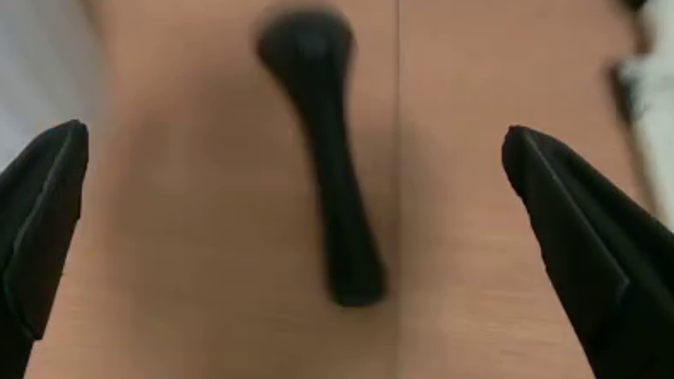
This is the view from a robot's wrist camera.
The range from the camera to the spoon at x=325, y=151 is 26.5cm.
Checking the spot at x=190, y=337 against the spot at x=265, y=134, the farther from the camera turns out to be the spot at x=265, y=134.
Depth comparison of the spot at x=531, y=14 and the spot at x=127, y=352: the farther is the spot at x=531, y=14.
